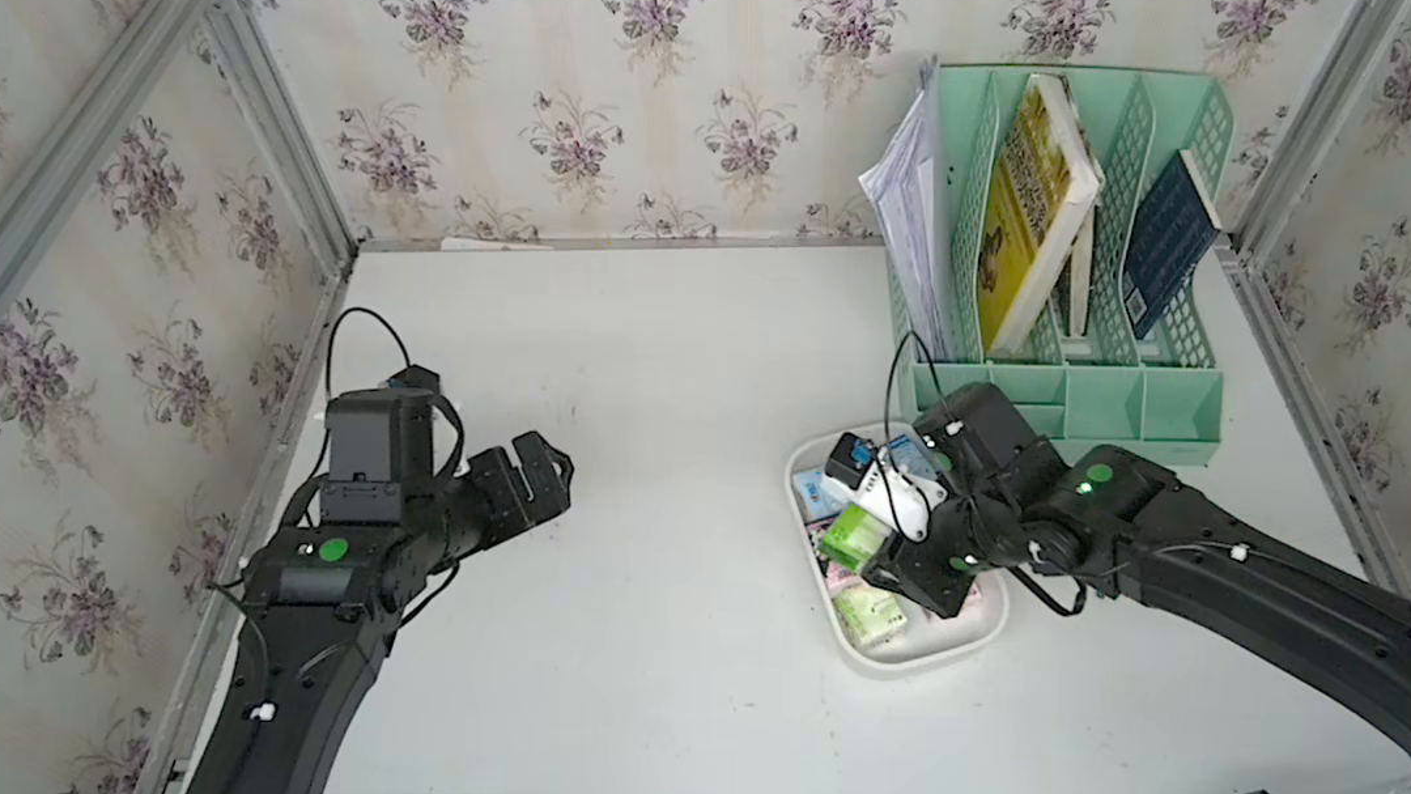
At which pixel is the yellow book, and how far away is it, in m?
(1046, 179), 0.961 m
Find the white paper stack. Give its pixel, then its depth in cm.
(904, 181), 87.9 cm
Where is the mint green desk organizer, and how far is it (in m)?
(1089, 359), 1.122 m
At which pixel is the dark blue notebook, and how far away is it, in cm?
(1174, 228), 106.1 cm
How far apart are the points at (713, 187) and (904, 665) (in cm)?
63.7
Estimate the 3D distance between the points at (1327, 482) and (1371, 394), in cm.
11.6
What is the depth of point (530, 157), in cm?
117.2
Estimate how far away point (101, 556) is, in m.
0.83
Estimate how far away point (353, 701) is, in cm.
51.0
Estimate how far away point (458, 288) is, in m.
1.25
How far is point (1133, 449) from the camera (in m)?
1.00
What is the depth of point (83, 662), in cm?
81.1
